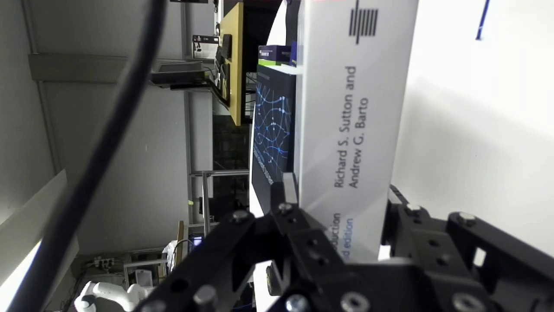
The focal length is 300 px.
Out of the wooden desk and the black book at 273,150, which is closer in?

The black book.

